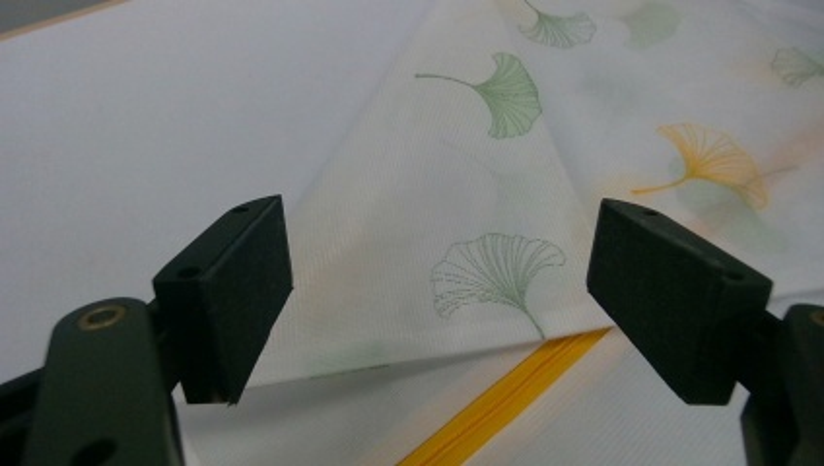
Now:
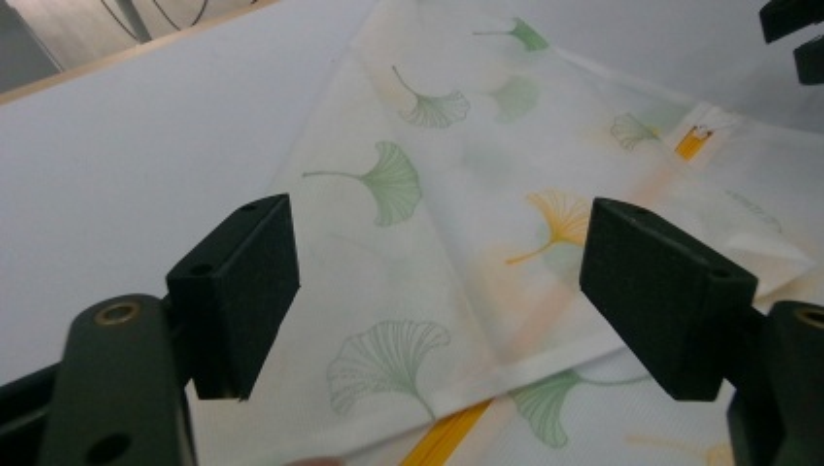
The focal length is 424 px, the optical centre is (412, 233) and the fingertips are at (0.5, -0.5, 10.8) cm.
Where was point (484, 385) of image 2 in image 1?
[601, 313]
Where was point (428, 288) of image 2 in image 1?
[543, 206]
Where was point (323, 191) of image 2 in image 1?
[435, 95]
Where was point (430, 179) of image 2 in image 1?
[550, 98]
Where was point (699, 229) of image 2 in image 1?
out of view
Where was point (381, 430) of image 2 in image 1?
[486, 339]
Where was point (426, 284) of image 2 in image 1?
[541, 202]
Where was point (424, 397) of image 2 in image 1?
[534, 314]
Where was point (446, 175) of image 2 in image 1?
[567, 97]
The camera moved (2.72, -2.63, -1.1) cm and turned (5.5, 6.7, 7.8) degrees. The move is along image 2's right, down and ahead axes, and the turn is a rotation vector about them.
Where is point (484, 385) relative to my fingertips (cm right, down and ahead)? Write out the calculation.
Same point in image 1: (601, 313)
Lens distortion: small
With the camera's turn undone = (601, 313) rotated by (-5.5, -6.7, -7.8) degrees = (559, 329)
Parallax in x = 559 − 484 = 75 px
Pixels from centre = 559 − 412 = 147 px
Depth = (focal length × move right − pixels from centre × move ahead) ÷ parallax = (424 × 2.72 − 147 × (-1.1)) ÷ 75 = (1153.28 − (-161.7)) ÷ 75 = 1314.98 ÷ 75 = 17.5 cm
Right of the camera = (x − centre x) × depth ÷ focal length = (484 − 412) × 17.5 ÷ 424 = 3.0 cm
Down from the camera = (y − centre y) × depth ÷ focal length = (385 − 233) × 17.5 ÷ 424 = 6.3 cm
From the fingertips = (right, down, depth) − fingertips = (3.0, 6.3, 17.5) − (0.5, -0.5, 10.8) = (2.5, 6.8, 6.7) cm
Between the fingers? no
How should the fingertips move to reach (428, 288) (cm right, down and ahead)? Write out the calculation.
Same point in image 1: (543, 206)
Lens distortion: small
With the camera's turn undone = (543, 206) rotated by (-5.5, -6.7, -7.8) degrees = (488, 233)
Parallax in x = 488 − 428 = 60 px
Pixels from centre = 488 − 412 = 76 px
Depth = (focal length × move right − pixels from centre × move ahead) ÷ parallax = (424 × 2.72 − 76 × (-1.1)) ÷ 60 = (1153.28 − (-83.6)) ÷ 60 = 1236.88 ÷ 60 = 20.6 cm
Right of the camera = (x − centre x) × depth ÷ focal length = (428 − 412) × 20.6 ÷ 424 = 0.8 cm
Down from the camera = (y − centre y) × depth ÷ focal length = (288 − 233) × 20.6 ÷ 424 = 2.7 cm
From the fingertips = (right, down, depth) − fingertips = (0.8, 2.7, 20.6) − (0.5, -0.5, 10.8) = (0.3, 3.2, 9.8) cm
Between the fingers? no
